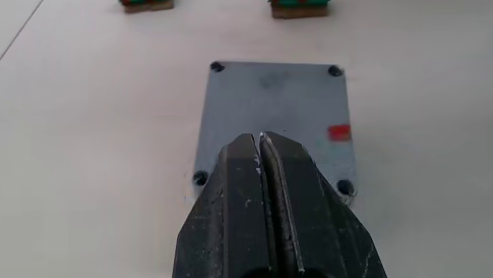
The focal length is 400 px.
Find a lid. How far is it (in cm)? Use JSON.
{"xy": [274, 115], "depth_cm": 19.3}
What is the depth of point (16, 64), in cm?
30.6
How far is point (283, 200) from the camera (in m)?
0.07
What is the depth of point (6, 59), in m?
0.31
